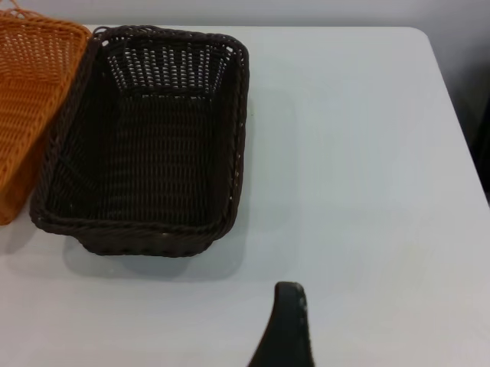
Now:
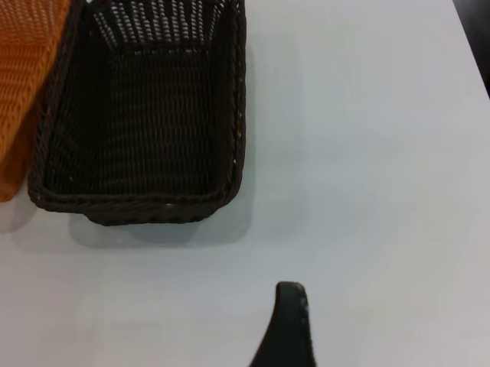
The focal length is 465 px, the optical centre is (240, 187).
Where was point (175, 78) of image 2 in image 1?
[179, 121]
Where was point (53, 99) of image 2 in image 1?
[63, 129]
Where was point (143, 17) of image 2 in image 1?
[154, 64]
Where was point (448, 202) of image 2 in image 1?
[432, 255]
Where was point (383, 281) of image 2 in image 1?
[367, 327]
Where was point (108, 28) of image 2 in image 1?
[120, 71]
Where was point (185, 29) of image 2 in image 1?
[192, 78]
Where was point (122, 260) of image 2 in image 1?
[112, 289]
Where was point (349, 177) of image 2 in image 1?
[338, 223]
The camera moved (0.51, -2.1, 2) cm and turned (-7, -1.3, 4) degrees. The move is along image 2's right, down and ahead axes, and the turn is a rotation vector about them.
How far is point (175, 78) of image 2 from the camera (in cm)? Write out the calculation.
In image 1: (179, 121)
Lens distortion: small
Corrected for the turn = (179, 121) rotated by (7, 1.3, -4) degrees = (182, 66)
Disparity in y = 66 - 78 = -12 px
Pixels from centre = 66 - 187 = -121 px
Depth = (focal length * move down - pixels from centre * move ahead) / disparity = (465 * (-2.1) - (-121) * 2) / (-12) = (-976.5 - (-242)) / (-12) = -734.5 / (-12) = 61.2 cm
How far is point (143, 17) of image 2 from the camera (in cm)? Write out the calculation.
In image 1: (154, 64)
Lens distortion: small
Corrected for the turn = (154, 64) rotated by (7, 1.3, -4) degrees = (151, 8)
Disparity in y = 8 - 17 = -9 px, too small to triangulate
Depth by eye ~ 60.6 cm
